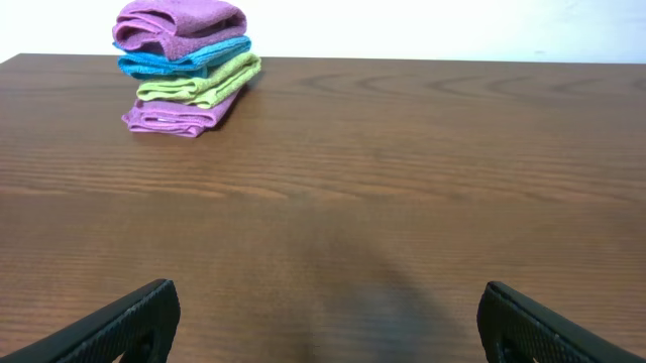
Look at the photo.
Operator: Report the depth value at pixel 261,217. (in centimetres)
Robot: 30.9
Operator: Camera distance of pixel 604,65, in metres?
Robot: 0.577
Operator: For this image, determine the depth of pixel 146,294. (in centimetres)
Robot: 8.1
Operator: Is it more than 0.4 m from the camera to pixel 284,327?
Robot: nope
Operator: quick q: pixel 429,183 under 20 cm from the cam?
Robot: nope
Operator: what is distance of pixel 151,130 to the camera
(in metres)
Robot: 0.399
